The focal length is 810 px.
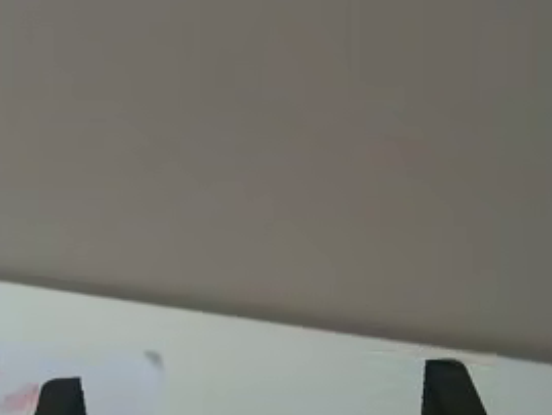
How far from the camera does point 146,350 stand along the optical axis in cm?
42.9

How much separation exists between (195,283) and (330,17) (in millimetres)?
175

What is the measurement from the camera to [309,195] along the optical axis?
413 millimetres

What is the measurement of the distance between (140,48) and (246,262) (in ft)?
0.427

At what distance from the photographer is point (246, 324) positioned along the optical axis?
44.8 centimetres

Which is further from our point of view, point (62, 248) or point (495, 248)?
point (62, 248)

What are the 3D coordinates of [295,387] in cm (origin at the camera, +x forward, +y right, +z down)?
(40.9, 0.9, 9.1)

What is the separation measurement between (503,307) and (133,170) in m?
0.206

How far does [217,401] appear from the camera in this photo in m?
0.401

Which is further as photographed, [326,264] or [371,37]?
[326,264]

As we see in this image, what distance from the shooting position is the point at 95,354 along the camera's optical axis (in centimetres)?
42.7

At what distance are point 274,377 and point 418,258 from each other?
0.095 m

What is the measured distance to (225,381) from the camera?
0.413 metres

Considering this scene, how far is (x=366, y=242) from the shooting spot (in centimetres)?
41.9

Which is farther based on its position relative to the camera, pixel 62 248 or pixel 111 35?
pixel 62 248

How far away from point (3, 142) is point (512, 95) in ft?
0.884

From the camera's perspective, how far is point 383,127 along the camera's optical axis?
1.263 feet

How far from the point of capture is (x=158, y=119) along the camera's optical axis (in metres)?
0.411

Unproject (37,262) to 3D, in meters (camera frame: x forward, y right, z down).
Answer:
(0.478, -0.143, 0.033)

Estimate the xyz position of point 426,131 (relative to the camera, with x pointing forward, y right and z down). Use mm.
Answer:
(380, 70, -36)

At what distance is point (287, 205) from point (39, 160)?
141 millimetres
